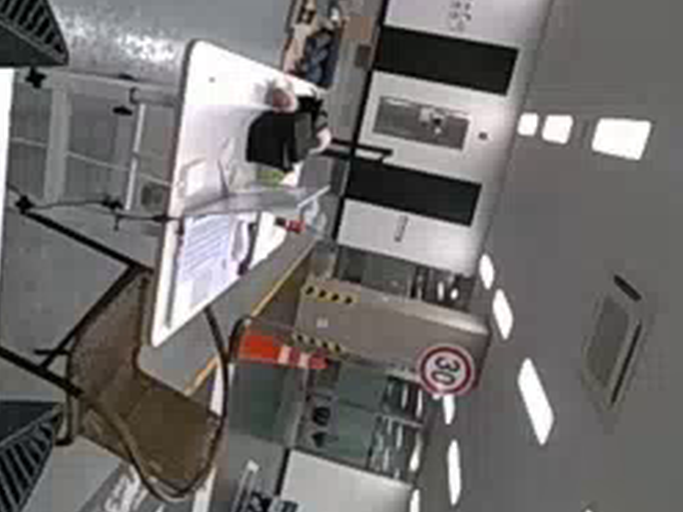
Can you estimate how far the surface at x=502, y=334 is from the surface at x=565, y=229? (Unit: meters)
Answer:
1.91 meters
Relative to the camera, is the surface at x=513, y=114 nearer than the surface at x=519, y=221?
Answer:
No
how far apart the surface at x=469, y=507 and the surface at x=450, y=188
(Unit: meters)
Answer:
4.71 meters
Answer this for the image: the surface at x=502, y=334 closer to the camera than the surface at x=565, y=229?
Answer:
No
